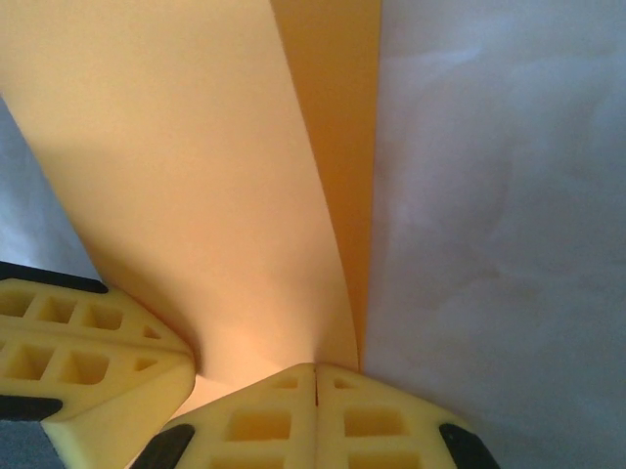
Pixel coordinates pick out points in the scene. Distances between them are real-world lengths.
Input: Can you measure pixel (x=25, y=292) to pixel (x=48, y=343)? A rough figure will do.
Output: About 0.02 metres
Input: From where this photo was taken, how far away is pixel (x=48, y=343)? A rough figure will do.
Output: About 0.10 metres
Input: Has pixel (x=25, y=292) got more than 0.05 metres of space between it and the camera? True or false?
Output: True
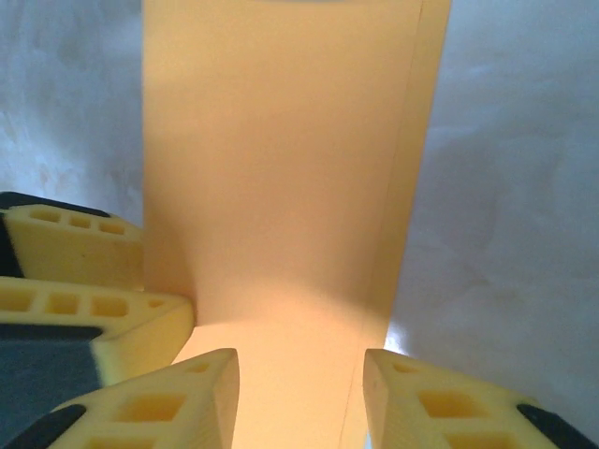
Input: Can you measure pixel (x=33, y=334) to pixel (x=351, y=400)? A rough figure will do.
Output: About 0.09 metres
Input: From where this photo was taken, how far away is pixel (x=509, y=272)? A rough figure will do.
Output: About 0.08 metres
Input: Has pixel (x=166, y=177) got more than 0.2 metres of space between it and the camera? True or false?
Output: False
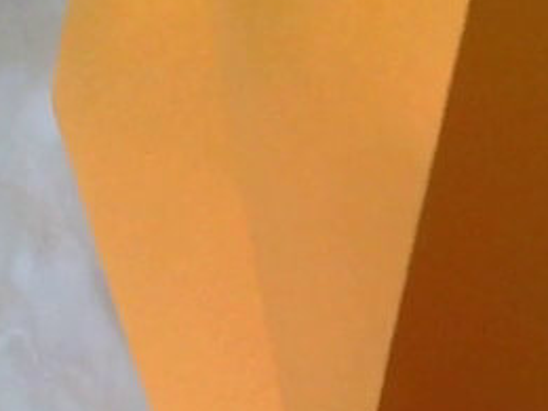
Input: Can you measure pixel (x=127, y=148) to pixel (x=220, y=184)? A rough figure will do.
Output: About 0.02 metres
Input: From where this photo was taken, how far away is pixel (x=211, y=353)? A rough figure will do.
Output: About 0.11 metres
Input: Has pixel (x=17, y=49) got more than 0.08 metres of space between it and the camera? True or false?
Output: True
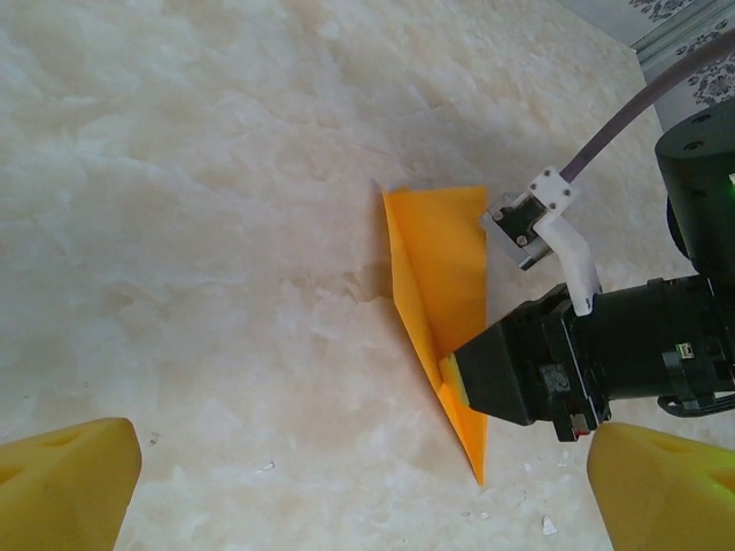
Input: Can you measure pixel (x=549, y=347) to pixel (x=277, y=102)? A rough figure will do.
Output: About 0.23 metres
Input: From where this photo was taken, how far away is pixel (x=292, y=406)? A rough figure will do.
Output: About 0.24 metres
Input: Has pixel (x=389, y=158) got more than 0.7 metres of space between it and the camera? True or false?
Output: False
